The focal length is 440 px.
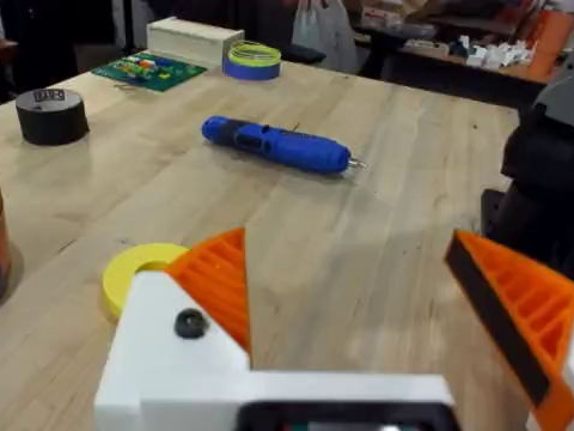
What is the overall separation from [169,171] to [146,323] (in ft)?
1.418

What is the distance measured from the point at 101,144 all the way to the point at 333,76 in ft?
1.799

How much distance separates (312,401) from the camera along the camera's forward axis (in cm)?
9.5

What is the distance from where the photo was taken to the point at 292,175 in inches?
22.51

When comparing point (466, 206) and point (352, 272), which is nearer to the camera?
point (352, 272)

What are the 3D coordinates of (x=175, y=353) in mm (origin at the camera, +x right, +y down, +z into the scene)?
(-31, 38, 117)

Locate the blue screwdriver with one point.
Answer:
(280, 144)

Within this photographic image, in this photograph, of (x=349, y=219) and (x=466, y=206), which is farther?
(x=466, y=206)

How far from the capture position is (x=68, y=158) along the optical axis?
0.531 m

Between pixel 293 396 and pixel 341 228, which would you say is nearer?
pixel 293 396

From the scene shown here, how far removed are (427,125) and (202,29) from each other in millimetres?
511

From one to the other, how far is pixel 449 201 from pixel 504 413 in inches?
11.56

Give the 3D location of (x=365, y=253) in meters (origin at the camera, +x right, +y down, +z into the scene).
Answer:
(0.080, 0.039, 0.457)

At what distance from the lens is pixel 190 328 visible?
0.406 feet

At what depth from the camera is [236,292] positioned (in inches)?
5.97

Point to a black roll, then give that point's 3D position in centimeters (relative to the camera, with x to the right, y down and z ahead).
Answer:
(53, 115), at (-30.0, -12.8, 53.6)

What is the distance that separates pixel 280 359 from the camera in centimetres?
33.4

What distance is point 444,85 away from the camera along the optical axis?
6.198ft

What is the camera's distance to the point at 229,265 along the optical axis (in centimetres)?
16.4
